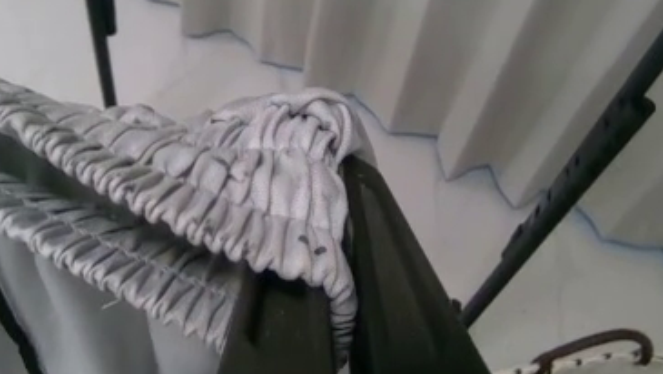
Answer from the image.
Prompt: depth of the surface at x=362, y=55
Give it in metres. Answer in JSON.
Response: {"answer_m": 1.48}

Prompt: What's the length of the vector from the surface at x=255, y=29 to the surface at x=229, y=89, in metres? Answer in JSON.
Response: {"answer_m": 0.18}

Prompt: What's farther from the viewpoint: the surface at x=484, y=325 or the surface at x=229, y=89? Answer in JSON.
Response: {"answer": "surface at x=229, y=89"}

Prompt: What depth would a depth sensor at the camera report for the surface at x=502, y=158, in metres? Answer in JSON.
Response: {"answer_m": 1.44}

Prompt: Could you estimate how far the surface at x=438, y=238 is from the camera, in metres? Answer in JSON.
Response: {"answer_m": 1.37}

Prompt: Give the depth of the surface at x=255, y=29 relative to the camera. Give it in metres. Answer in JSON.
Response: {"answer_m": 1.58}

